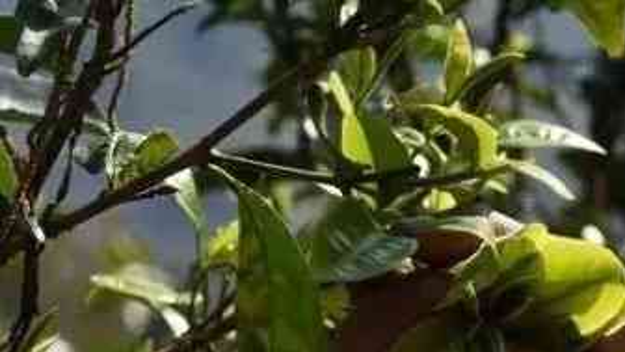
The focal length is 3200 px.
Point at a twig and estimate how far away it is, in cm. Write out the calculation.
Location: (212, 136)
Edges: (0, 259), (387, 32)
Apparent span = √((387 - 0)² + (259 - 32)²) = 449 px
Actual span ≈ 15.0 cm
Depth = focal length · actual span / apparent span = 3200 · 15.0 / 449 = 106.9 cm
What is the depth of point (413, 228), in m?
1.097
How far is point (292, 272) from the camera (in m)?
1.062
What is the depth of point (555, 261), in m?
1.120
